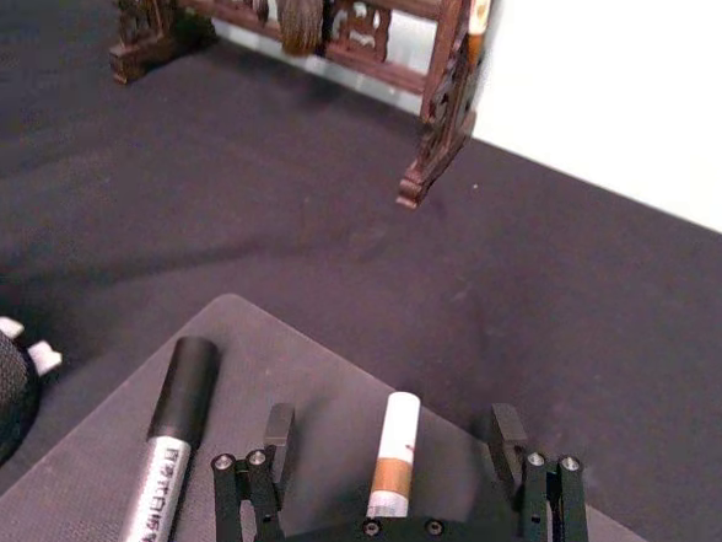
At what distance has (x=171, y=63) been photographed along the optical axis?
1.319 ft

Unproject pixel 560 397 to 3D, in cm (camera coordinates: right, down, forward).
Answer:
(9.5, 6.0, 22.9)

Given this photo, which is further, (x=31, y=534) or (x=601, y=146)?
(x=601, y=146)

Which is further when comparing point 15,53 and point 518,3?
point 15,53

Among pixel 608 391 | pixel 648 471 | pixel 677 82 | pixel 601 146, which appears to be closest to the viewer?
pixel 648 471

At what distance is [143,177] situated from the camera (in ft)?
1.021

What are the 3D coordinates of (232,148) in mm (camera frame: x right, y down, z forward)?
(-89, -85, 336)

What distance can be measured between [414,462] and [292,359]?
7.3 centimetres

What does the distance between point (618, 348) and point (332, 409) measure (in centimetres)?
15.1

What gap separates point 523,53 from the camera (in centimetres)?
30.5

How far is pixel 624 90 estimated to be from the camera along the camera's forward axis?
0.938ft

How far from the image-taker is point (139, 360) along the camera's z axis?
22.9 cm

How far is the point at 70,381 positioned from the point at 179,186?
5.41 inches

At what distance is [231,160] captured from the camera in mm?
328

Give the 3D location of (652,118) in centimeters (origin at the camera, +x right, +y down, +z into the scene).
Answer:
(17.7, -9.3, 28.7)

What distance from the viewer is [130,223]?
285mm

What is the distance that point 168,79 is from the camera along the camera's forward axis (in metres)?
0.386

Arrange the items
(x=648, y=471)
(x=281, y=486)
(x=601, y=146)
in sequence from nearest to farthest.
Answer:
(x=281, y=486), (x=648, y=471), (x=601, y=146)

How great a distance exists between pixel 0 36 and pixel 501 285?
456 mm

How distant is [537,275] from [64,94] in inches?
14.28

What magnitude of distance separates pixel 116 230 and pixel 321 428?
169 millimetres

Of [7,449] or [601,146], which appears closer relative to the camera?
[7,449]

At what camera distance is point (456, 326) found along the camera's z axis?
0.251m
